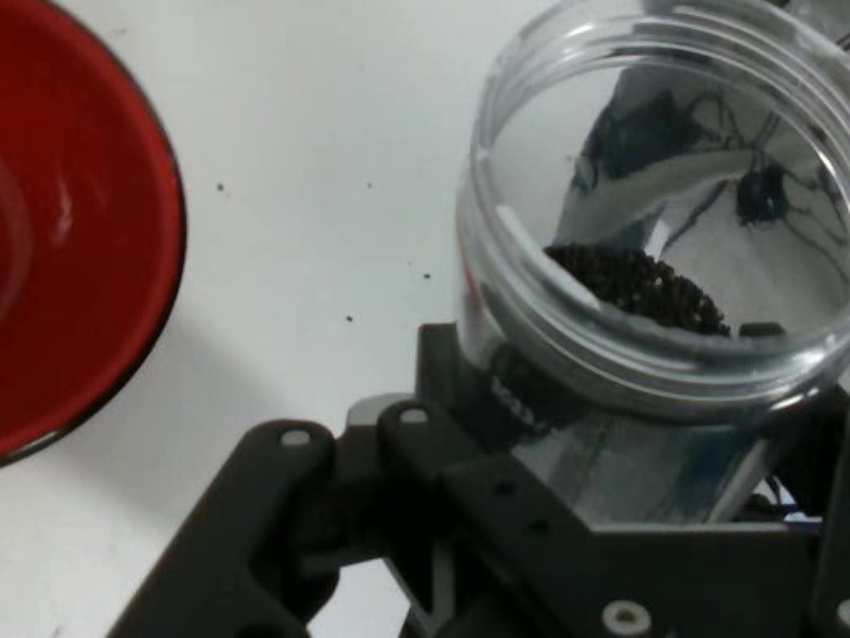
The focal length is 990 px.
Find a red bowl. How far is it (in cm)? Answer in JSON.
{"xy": [17, 210], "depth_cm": 33.4}
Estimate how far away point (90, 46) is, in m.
0.31
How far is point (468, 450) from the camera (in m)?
0.13
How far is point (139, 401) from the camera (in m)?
0.36
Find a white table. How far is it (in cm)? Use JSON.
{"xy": [329, 110], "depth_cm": 42.2}
